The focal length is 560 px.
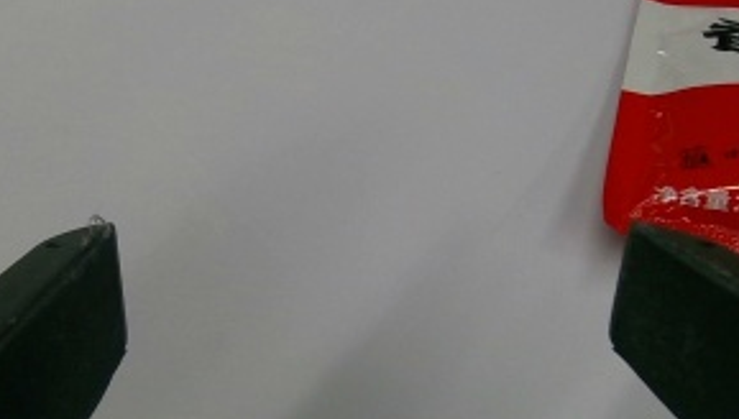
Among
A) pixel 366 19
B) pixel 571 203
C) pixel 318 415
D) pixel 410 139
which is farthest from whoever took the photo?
pixel 366 19

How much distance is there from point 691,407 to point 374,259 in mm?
104

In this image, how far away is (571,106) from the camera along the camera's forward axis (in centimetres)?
20.8

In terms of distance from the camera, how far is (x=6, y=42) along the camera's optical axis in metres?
0.261

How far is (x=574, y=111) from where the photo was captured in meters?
0.206

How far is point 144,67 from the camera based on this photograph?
240mm

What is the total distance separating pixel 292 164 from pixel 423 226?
0.054 m

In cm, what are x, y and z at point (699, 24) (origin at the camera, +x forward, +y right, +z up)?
(21.9, 12.1, 6.9)

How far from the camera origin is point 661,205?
0.167 metres

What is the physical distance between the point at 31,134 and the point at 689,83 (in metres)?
0.251

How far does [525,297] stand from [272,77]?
13.4 cm

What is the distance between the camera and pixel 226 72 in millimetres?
234

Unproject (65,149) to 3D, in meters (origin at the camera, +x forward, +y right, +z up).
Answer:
(0.215, -0.125, 0.025)

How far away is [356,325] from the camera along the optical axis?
0.538 feet

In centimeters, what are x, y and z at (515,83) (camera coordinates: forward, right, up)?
(21.6, 5.4, 4.8)

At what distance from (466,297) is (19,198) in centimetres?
17.1

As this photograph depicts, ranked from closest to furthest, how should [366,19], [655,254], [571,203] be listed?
1. [655,254]
2. [571,203]
3. [366,19]

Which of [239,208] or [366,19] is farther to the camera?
[366,19]

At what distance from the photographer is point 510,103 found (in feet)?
0.691

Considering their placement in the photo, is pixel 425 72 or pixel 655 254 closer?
pixel 655 254

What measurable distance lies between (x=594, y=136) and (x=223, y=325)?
0.456 ft

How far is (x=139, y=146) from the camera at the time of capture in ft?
0.697

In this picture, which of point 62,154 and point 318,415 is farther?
point 62,154
